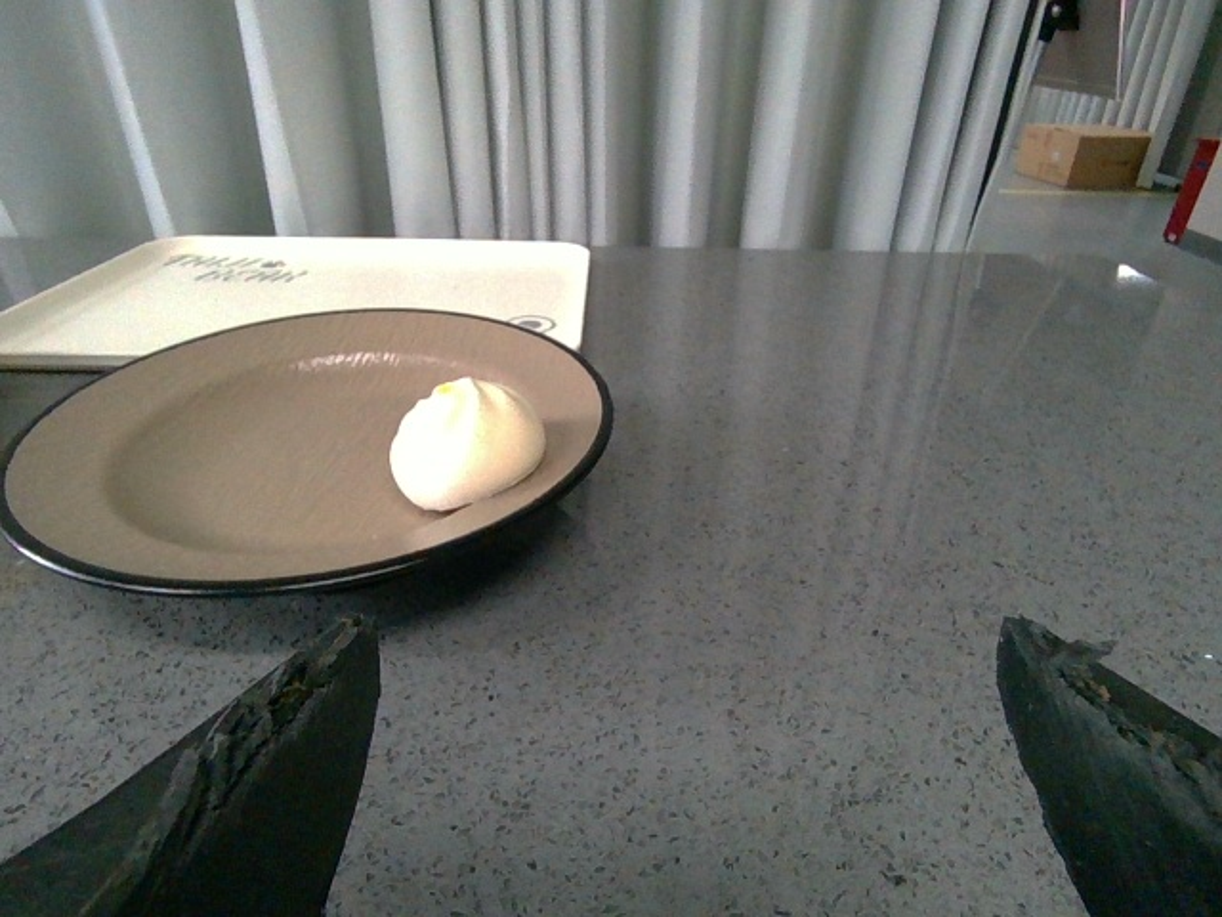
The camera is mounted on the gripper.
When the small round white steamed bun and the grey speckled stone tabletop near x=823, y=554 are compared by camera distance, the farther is the grey speckled stone tabletop.
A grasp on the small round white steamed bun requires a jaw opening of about six centimetres.
